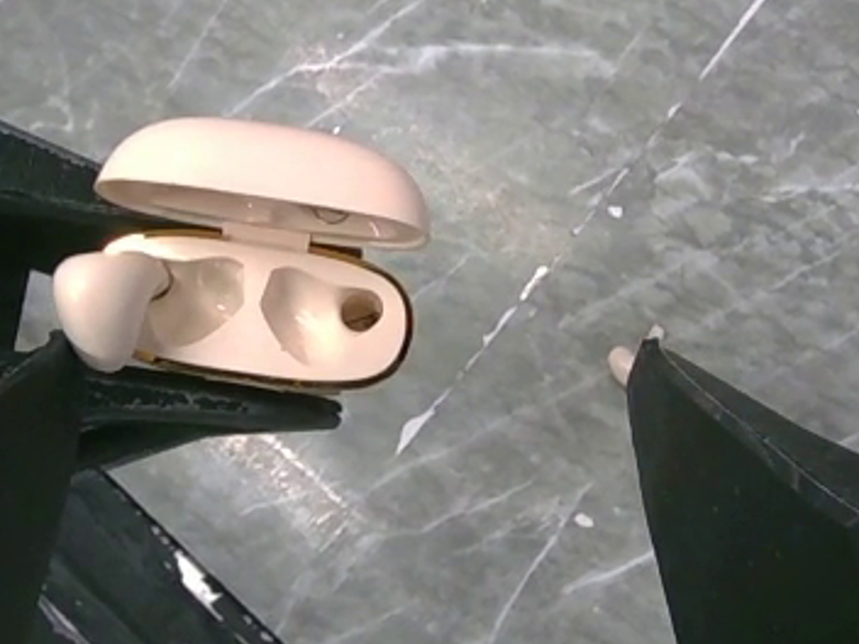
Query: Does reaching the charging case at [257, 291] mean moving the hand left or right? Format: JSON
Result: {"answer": "left"}
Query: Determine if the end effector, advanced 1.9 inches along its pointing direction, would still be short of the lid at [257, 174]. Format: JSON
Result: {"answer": false}
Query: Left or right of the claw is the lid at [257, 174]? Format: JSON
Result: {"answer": "left"}
